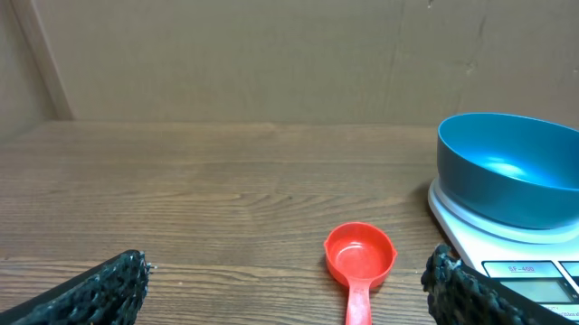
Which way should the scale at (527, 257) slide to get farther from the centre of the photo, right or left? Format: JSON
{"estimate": "right"}

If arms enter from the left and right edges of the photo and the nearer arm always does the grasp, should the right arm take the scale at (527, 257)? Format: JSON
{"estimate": "yes"}

